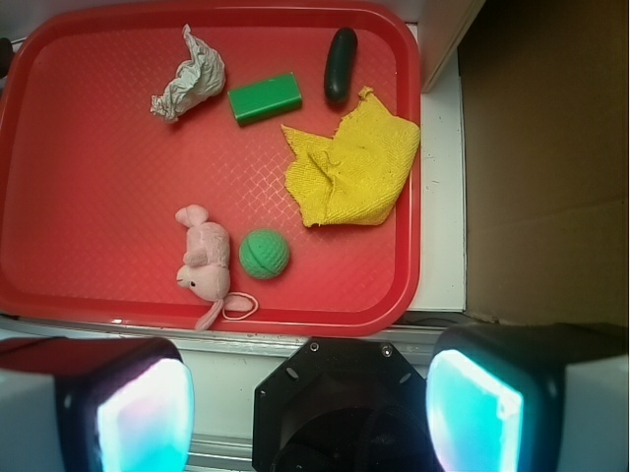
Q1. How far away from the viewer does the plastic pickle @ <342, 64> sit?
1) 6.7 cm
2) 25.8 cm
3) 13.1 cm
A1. 2)

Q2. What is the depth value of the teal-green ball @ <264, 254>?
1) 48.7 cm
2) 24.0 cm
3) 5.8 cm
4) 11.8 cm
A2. 2)

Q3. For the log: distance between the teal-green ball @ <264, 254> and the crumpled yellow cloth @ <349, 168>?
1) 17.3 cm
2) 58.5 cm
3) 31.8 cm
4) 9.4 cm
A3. 4)

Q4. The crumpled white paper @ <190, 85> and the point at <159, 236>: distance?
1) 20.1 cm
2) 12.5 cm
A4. 2)

